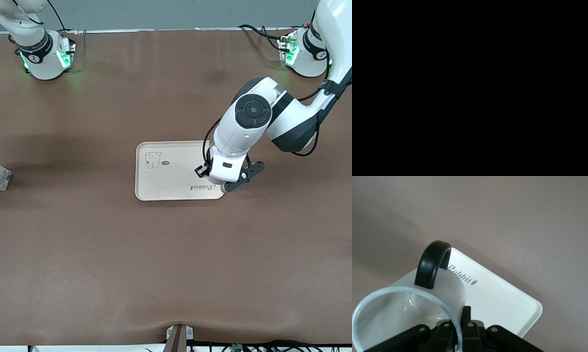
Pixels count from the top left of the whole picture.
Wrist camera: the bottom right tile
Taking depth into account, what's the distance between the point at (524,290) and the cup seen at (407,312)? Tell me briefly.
Close to 271 millimeters.
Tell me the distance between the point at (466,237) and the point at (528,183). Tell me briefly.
approx 166 millimeters
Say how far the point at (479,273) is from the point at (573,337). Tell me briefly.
Around 333 millimeters, point to point.
